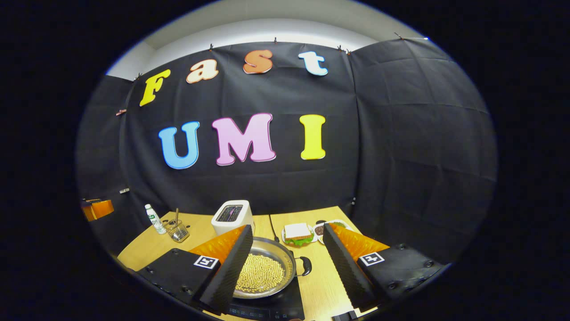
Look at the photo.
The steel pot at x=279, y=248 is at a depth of 37.3 cm.
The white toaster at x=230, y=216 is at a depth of 51.7 cm.
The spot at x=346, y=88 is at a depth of 92.6 cm.
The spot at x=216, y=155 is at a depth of 85.1 cm.
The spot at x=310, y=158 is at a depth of 95.1 cm.
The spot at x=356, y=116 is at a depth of 96.6 cm.
